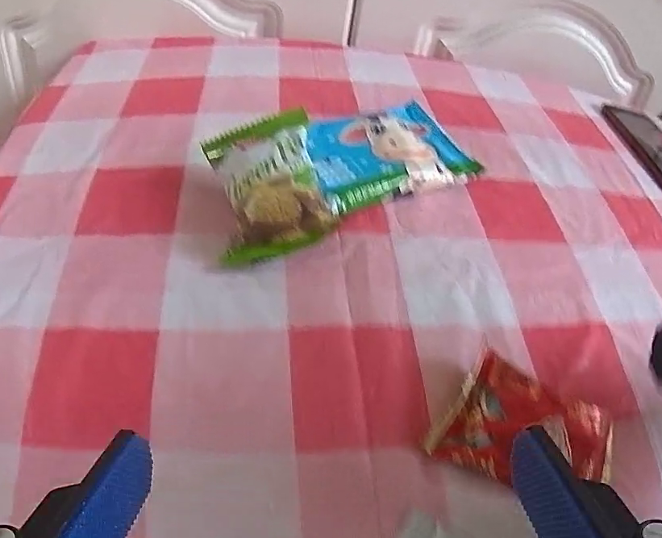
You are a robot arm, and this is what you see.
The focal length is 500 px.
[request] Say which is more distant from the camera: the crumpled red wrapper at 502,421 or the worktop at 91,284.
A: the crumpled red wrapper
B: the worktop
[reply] B
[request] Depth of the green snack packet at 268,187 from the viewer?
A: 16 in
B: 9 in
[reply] B
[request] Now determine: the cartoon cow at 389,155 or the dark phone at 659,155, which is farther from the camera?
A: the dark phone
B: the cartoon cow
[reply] A
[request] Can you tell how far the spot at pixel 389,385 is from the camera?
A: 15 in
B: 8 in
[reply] B
